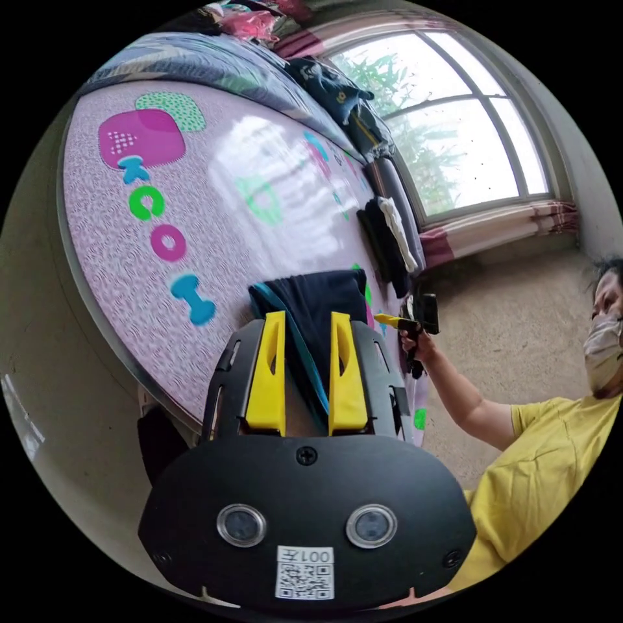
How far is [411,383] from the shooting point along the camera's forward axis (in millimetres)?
1133

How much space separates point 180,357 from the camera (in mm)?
160

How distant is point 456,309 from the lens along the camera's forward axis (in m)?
1.51

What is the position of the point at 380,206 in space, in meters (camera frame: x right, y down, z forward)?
(0.286, -0.479, 0.688)

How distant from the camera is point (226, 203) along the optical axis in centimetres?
23.1

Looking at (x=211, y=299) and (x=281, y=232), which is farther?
(x=281, y=232)

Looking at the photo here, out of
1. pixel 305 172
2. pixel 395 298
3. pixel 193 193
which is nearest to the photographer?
pixel 193 193

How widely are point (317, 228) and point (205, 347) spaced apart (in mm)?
380

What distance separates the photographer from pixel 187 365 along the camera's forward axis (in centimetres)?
16.4

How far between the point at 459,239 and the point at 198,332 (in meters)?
2.27

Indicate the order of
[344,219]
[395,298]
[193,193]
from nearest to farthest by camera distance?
1. [193,193]
2. [344,219]
3. [395,298]

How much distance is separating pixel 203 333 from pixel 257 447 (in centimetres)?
17.6

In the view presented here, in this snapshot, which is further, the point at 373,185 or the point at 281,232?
the point at 373,185

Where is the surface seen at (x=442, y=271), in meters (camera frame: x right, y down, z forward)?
(1.653, -0.574, 1.996)

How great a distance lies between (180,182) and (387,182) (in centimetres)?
165.8

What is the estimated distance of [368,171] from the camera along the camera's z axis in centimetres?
126.5

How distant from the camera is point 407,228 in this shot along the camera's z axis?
56.52 inches

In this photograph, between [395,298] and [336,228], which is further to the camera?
[395,298]

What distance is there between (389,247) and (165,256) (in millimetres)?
823

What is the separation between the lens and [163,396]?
136 millimetres

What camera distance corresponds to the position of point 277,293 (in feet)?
0.79

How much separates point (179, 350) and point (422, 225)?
8.369 ft

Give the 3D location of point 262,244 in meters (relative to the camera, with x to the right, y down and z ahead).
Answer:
(-0.086, -0.116, 0.280)
